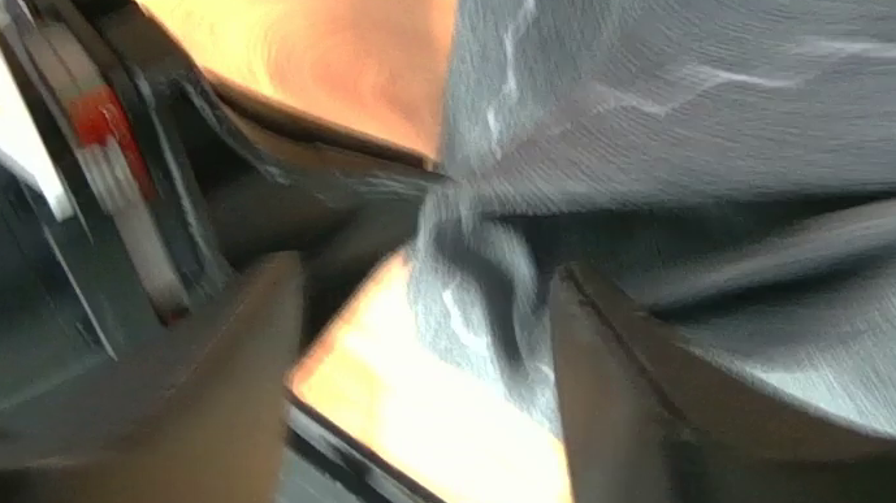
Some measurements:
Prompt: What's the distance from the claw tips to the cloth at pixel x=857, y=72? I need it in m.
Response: Straight-line range from the fingertips to the cloth at pixel x=857, y=72: 0.100 metres.

